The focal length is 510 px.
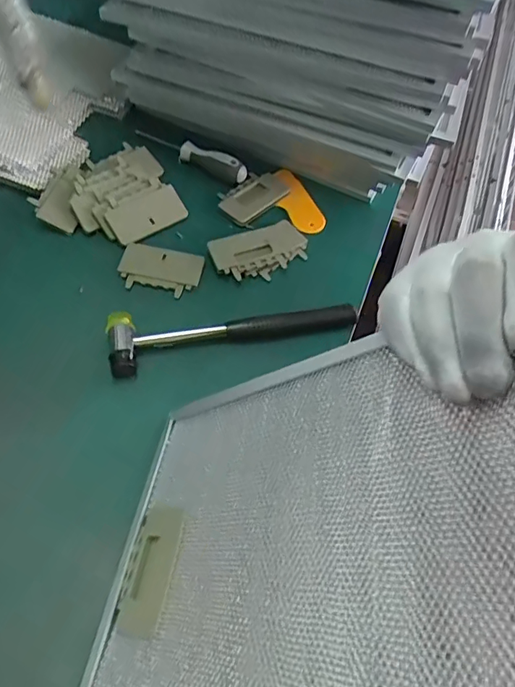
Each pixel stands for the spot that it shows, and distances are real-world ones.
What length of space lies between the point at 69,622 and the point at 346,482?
26.1 centimetres

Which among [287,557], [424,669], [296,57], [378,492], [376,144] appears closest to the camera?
[424,669]

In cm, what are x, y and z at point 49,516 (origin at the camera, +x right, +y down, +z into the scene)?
(-16.9, 14.1, 41.7)

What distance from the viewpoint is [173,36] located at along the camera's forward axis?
19.95 inches

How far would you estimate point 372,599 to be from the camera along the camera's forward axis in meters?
0.239

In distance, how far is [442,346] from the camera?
0.227 m

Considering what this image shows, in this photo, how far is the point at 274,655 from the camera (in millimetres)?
265

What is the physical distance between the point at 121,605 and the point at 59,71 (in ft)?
2.066

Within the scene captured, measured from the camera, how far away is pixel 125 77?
22.67 inches

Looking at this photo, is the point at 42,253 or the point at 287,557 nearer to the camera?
the point at 287,557

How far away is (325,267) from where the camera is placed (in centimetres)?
79.6

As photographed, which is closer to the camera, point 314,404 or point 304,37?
point 314,404

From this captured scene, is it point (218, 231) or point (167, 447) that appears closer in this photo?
point (167, 447)

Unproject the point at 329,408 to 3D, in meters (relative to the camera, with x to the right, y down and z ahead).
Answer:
(0.043, 0.039, 0.308)

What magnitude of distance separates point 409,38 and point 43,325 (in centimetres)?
43.6

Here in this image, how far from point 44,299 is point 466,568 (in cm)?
46.0

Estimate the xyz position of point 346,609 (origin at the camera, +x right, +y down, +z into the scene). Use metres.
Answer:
(0.043, 0.128, 0.247)

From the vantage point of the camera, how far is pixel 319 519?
281 millimetres

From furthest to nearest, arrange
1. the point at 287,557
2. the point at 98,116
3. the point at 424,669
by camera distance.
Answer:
the point at 98,116
the point at 287,557
the point at 424,669

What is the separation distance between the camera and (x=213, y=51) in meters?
0.502

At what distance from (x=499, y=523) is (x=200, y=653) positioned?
0.198 m

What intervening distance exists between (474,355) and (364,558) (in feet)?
0.370

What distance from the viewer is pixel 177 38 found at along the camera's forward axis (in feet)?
1.664
